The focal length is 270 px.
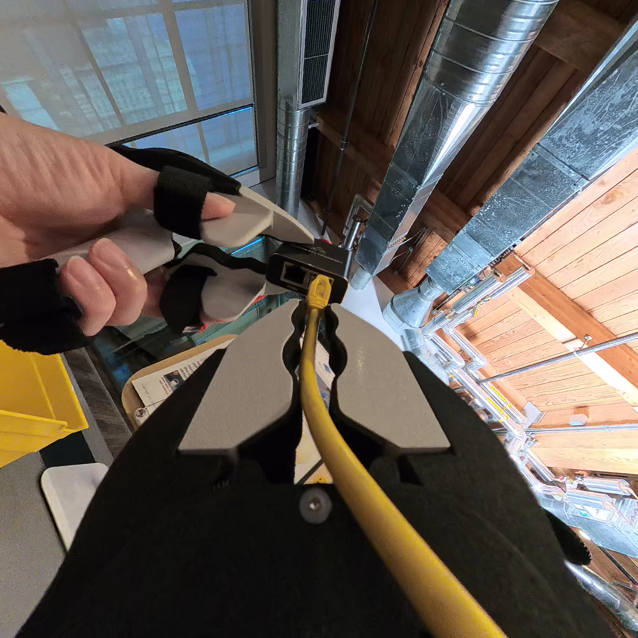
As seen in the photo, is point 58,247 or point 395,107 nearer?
point 58,247

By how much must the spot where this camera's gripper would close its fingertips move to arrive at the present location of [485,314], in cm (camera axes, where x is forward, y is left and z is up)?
(276.0, -180.7, 4.2)

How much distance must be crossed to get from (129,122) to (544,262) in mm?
3773

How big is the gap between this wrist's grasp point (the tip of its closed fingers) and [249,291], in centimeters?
6.2

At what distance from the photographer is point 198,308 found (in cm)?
17.0

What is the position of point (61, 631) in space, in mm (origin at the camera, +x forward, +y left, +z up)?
(37, 36, -44)

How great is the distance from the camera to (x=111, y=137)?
2382 mm

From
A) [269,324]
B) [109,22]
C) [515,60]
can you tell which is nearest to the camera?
[269,324]

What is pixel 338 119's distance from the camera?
281.3cm

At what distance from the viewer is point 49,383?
1.163 ft

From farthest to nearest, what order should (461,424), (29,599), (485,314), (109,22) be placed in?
(485,314)
(109,22)
(29,599)
(461,424)

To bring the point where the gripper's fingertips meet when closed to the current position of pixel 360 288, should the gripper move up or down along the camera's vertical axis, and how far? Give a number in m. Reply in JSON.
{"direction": "up", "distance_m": 0.373}

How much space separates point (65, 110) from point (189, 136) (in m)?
0.981

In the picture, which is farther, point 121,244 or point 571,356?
point 571,356

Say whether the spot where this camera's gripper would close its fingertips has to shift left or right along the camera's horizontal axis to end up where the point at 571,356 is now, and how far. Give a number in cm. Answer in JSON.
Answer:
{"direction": "right", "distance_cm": 186.9}

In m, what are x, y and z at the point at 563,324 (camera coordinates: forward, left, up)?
(2.072, -1.890, -0.042)

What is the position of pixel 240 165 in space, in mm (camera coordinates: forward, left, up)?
(3412, 1006, 1955)

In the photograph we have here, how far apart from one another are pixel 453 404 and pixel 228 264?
16.5 cm

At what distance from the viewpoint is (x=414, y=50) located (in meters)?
2.102

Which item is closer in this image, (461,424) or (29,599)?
(461,424)

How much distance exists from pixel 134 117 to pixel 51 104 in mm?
555

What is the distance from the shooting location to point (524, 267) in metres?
1.957

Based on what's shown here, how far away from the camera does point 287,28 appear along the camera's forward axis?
6.357 feet

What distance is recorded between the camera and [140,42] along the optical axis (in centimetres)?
206.5

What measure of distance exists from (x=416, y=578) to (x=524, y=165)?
201.0 centimetres

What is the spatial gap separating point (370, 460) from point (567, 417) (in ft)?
12.191

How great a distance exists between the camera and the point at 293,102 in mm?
2274
